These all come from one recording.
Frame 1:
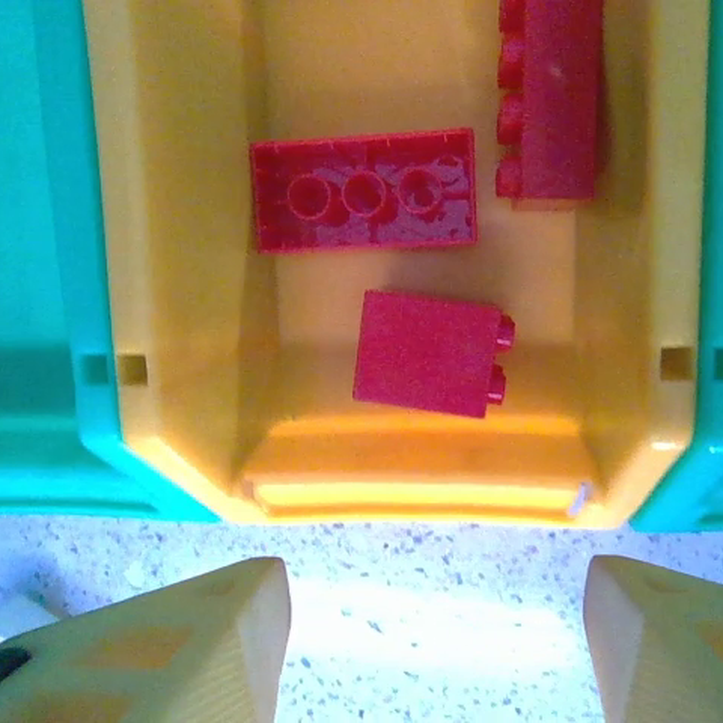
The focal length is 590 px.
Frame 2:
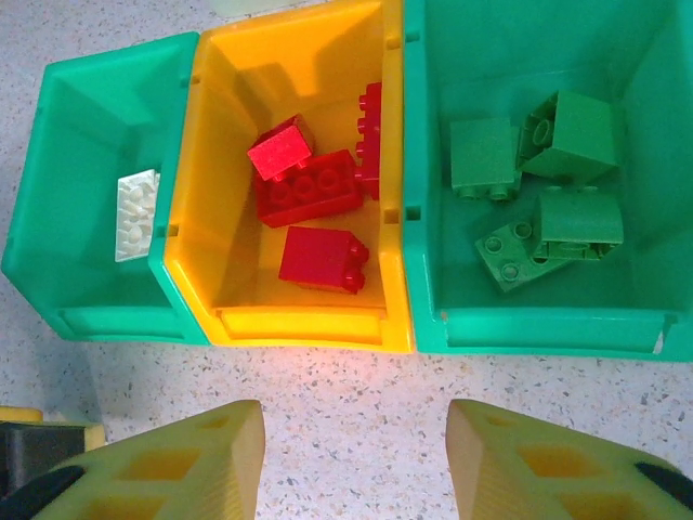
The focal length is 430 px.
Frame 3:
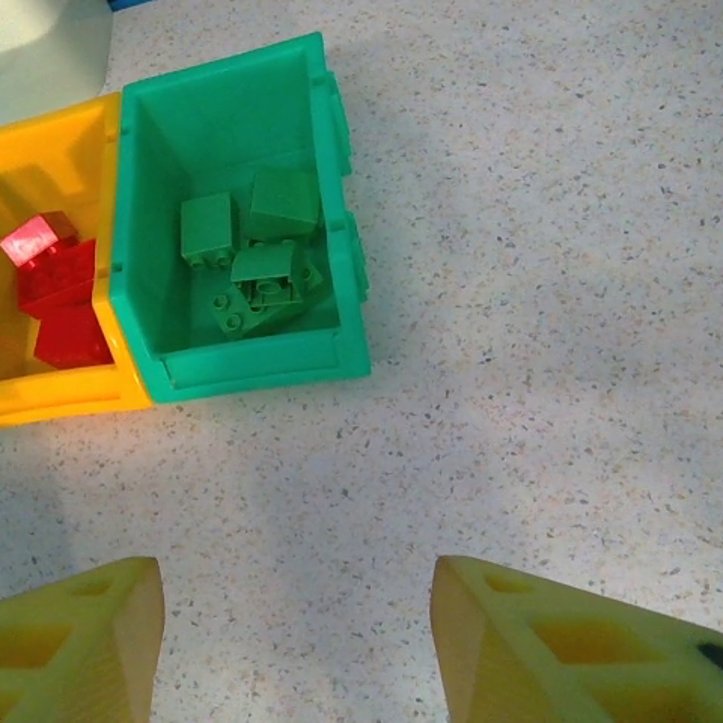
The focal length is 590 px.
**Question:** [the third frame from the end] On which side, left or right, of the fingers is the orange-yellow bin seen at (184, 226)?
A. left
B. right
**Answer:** A

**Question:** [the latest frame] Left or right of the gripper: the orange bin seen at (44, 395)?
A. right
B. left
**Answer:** B

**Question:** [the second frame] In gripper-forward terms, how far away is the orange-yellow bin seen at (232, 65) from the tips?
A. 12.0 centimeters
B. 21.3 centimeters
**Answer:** B

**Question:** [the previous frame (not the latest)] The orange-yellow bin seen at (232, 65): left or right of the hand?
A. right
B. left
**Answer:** B

